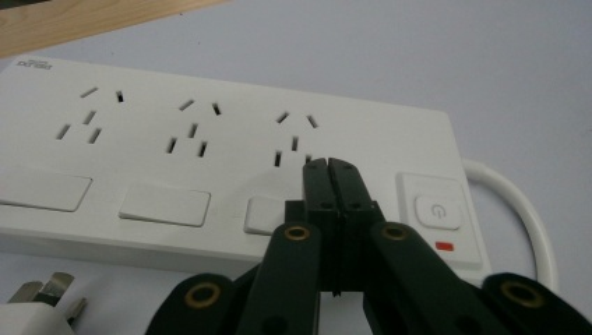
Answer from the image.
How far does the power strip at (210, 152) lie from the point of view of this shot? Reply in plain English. Along the camera's viewing axis, the power strip at (210, 152) is 12.4 cm out.
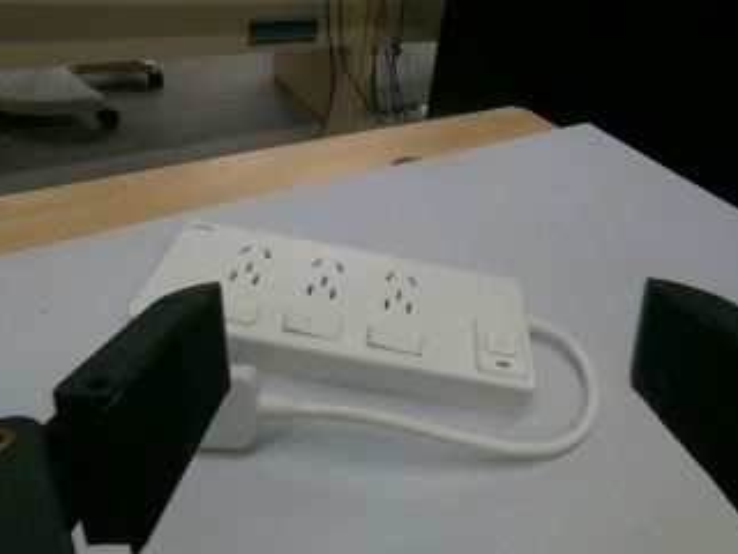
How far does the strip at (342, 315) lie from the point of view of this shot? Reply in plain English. Along the camera's viewing axis, the strip at (342, 315) is 27.2 cm out.
